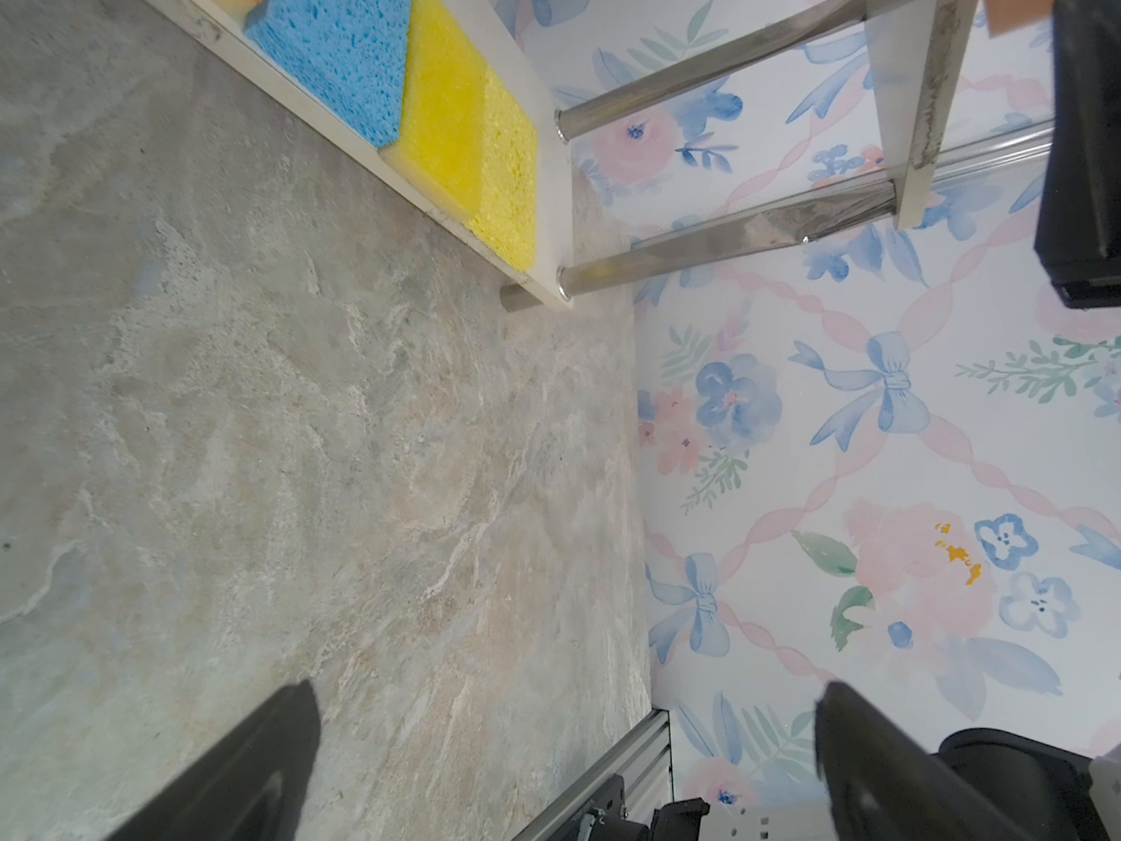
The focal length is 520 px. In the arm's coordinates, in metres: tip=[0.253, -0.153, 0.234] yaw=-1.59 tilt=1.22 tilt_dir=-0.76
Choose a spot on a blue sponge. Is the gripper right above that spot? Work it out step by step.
Blue sponge: at (332, 19)
Where the gripper would land: (30, 653)
Offset right in the picture ≈ 0.022 m
Offset up in the picture ≈ 0.267 m
Picture right, in the arm's axes = (cos(yaw), sin(yaw)) = (cos(-1.59), sin(-1.59)) = (-0.019, -1.000)
Picture up, in the arm's axes = (-sin(yaw), cos(yaw)) = (1.000, -0.019)
Move = offset right · picture right + offset up · picture up = 0.022 · (-0.019, -1.000) + 0.267 · (1.000, -0.019) = (0.267, -0.027) m
New position = tip + move = (0.253, -0.153) + (0.267, -0.027) = (0.520, -0.180) m
Distance to move = √(0.267² + (-0.027)²) = 0.268 m
Lined up (within 0.02 m)? 0.268 ≥ 0.02, so no
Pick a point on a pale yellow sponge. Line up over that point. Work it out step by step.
Pale yellow sponge: at (502, 225)
Where the gripper would land: (30, 653)
Offset right in the picture ≈ 0.169 m
Offset up in the picture ≈ 0.253 m
Picture right, in the arm's axes = (cos(yaw), sin(yaw)) = (cos(-1.59), sin(-1.59)) = (-0.019, -1.000)
Picture up, in the arm's axes = (-sin(yaw), cos(yaw)) = (1.000, -0.019)
Move = offset right · picture right + offset up · picture up = 0.169 · (-0.019, -1.000) + 0.253 · (1.000, -0.019) = (0.250, -0.174) m
New position = tip + move = (0.253, -0.153) + (0.250, -0.174) = (0.503, -0.327) m
Distance to move = √(0.250² + (-0.174)²) = 0.305 m
Lined up already (within 0.02 m)? 0.305 ≥ 0.02, so no
